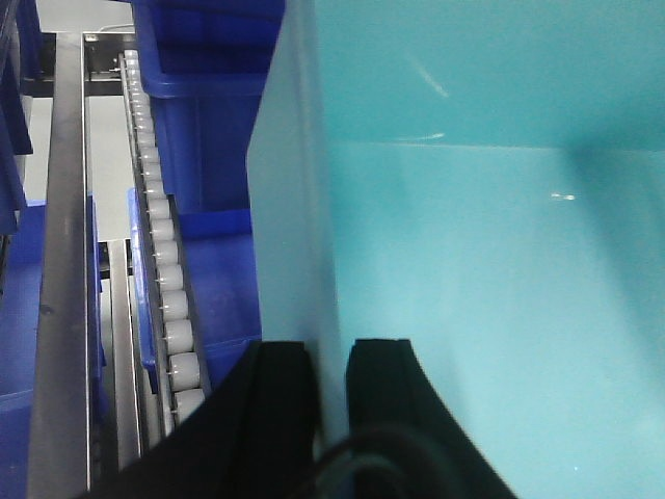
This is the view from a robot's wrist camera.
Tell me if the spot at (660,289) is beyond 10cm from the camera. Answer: Yes
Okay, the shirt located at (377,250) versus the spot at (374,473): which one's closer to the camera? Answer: Shirt not found
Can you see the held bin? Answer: Yes
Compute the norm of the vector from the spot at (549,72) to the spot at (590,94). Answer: Around 2.9cm
